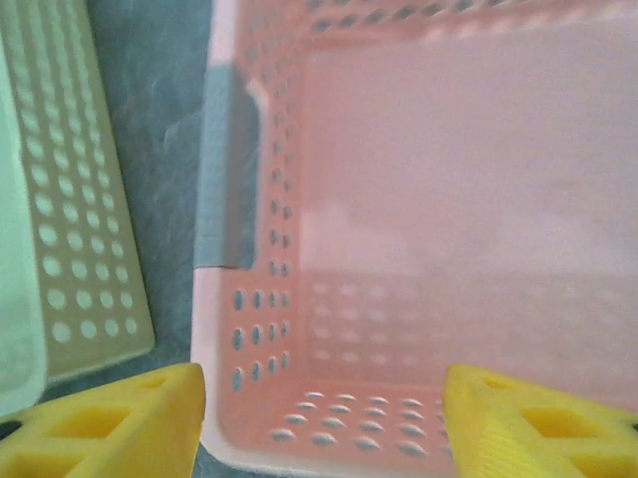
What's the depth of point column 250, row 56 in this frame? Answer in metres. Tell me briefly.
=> It's 0.167 meters away.
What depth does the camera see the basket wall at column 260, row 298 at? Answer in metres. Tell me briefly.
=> It's 0.172 meters away.
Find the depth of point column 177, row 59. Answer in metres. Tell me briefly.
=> Around 0.259 meters.
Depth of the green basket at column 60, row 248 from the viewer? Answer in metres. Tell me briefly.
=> It's about 0.178 meters away.
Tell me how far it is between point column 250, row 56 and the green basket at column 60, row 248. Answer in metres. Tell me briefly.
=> Just about 0.123 meters.
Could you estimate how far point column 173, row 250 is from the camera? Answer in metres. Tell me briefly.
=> Roughly 0.238 meters.
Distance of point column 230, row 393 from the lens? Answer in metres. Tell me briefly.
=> That's 0.142 meters.
